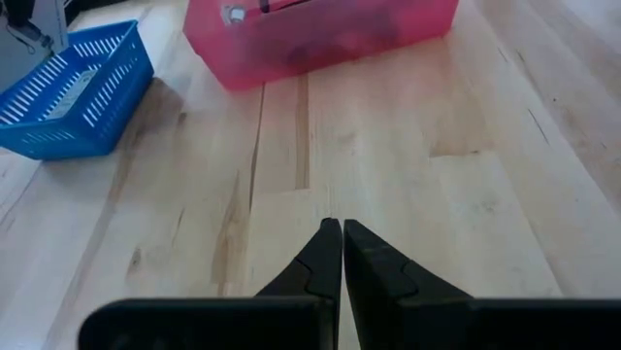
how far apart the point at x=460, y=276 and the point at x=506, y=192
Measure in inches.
2.5
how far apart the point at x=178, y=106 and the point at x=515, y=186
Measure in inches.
12.0
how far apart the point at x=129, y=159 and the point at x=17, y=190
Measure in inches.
4.5
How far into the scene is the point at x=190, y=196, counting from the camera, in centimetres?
25.1
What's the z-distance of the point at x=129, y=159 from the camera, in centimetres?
29.1
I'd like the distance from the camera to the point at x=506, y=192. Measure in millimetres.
198
